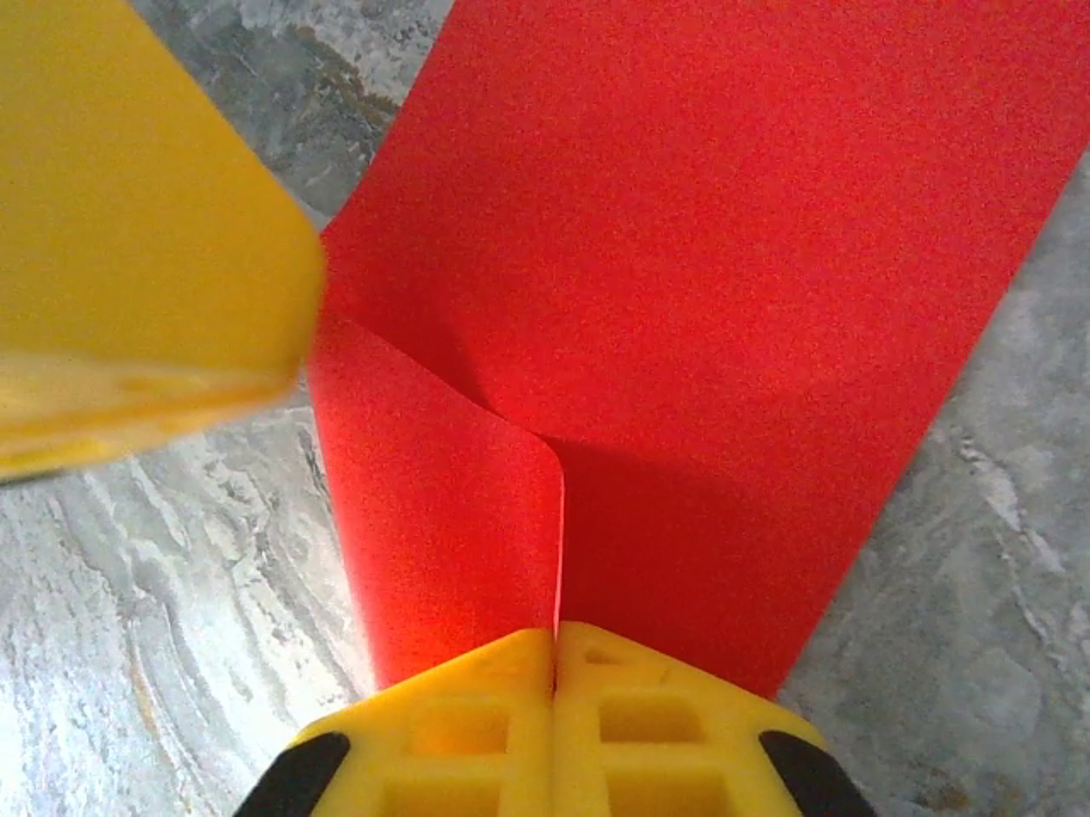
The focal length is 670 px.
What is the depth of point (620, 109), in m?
0.102
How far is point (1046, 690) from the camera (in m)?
0.077
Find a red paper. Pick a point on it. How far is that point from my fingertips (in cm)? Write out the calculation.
Where the fingertips would meet: at (554, 660), depth ≈ 9.3 cm
Red paper: at (709, 242), depth ≈ 9.4 cm
Forward = object depth − fingertip depth = 9.4 − 9.3 = 0.1 cm
Right of the fingertips ≈ 2.2 cm
Down from the fingertips ≈ -5.9 cm
Distance = √(forward² + right² + down²) = √(0.1² + 2.2² + (-5.9)²) = 6.3 cm
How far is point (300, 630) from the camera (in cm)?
11.4
